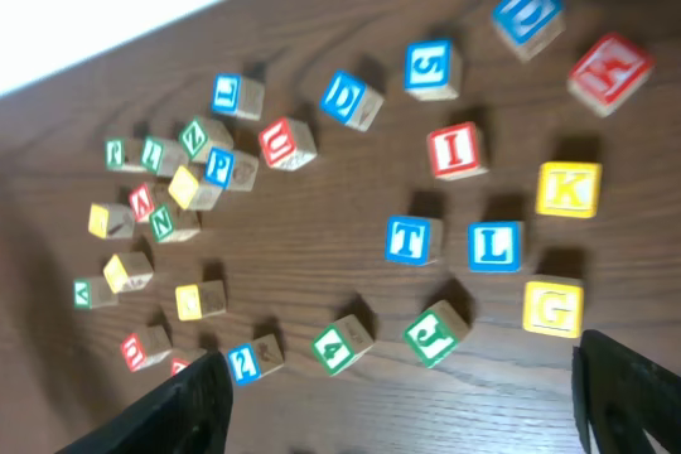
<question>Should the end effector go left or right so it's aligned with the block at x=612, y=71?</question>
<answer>right</answer>
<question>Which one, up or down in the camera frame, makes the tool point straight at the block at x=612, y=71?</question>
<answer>up</answer>
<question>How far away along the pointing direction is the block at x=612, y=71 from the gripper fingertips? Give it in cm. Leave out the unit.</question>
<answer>16.6</answer>
